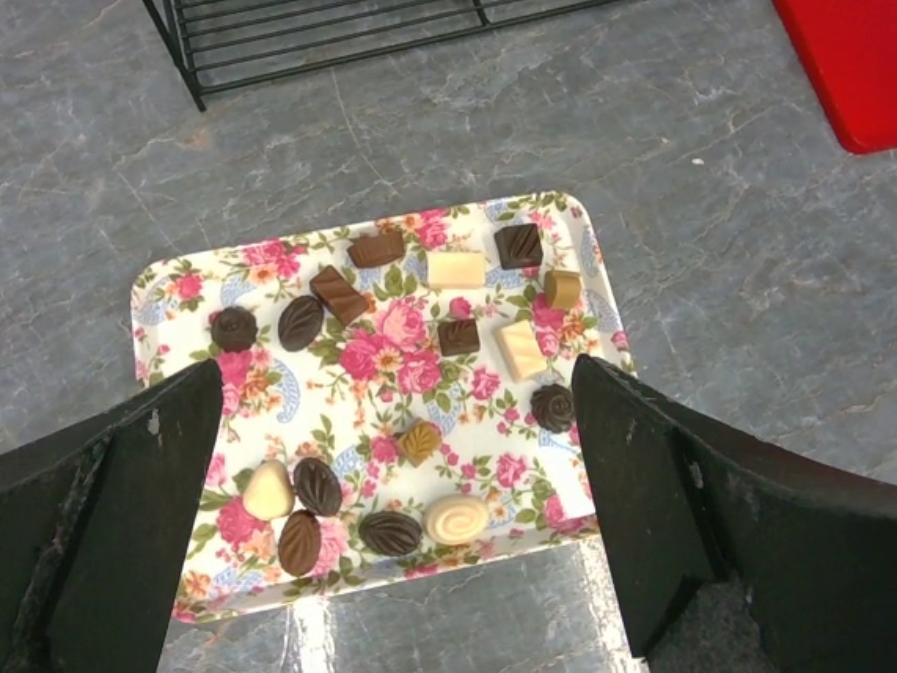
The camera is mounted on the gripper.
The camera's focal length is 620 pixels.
Prompt: the dark chocolate seen at [517, 241] how wide
A: 2.6 cm
B: 4.0 cm
Response: A

Prompt: Measure how far the flowered tray seen at [333, 401] and the dark chocolate seen at [517, 241] are from each other.
A: 30.9 cm
B: 15.4 cm
Response: B

